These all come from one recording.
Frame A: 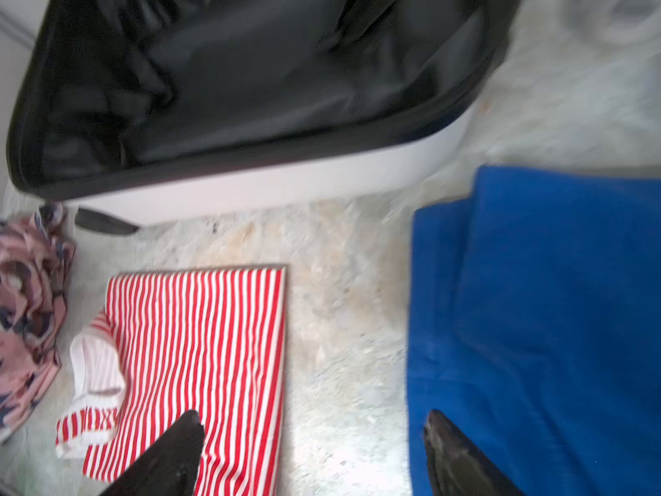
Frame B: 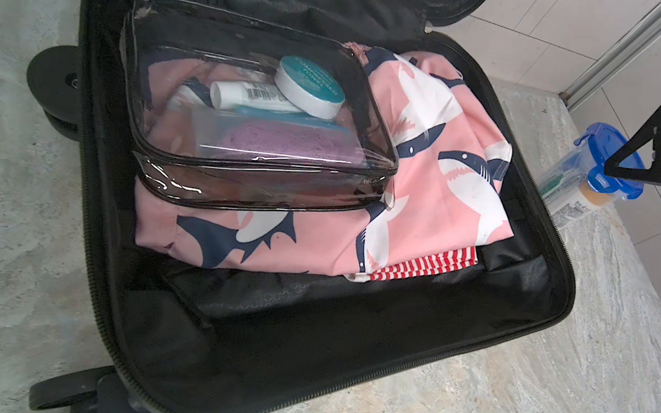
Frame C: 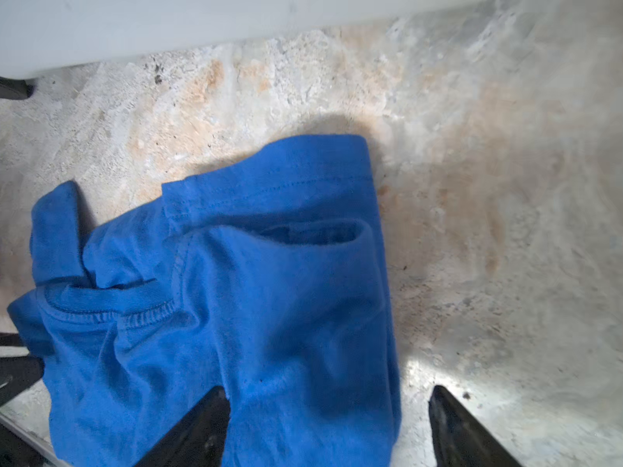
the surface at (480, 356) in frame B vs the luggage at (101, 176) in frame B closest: The luggage at (101, 176) in frame B
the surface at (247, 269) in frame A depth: 26.8 centimetres
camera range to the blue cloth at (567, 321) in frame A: 15.8 centimetres
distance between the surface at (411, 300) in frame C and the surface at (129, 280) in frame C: 18.8 centimetres
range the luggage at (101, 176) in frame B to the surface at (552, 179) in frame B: 44.0 centimetres
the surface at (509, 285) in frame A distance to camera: 16.7 centimetres
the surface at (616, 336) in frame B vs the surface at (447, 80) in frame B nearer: The surface at (447, 80) in frame B
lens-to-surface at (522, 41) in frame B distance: 58.8 centimetres
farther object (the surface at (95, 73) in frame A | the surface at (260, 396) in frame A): The surface at (95, 73) in frame A
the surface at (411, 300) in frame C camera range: 12.2 centimetres
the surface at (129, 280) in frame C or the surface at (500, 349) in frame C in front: The surface at (500, 349) in frame C
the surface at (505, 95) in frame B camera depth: 60.2 centimetres
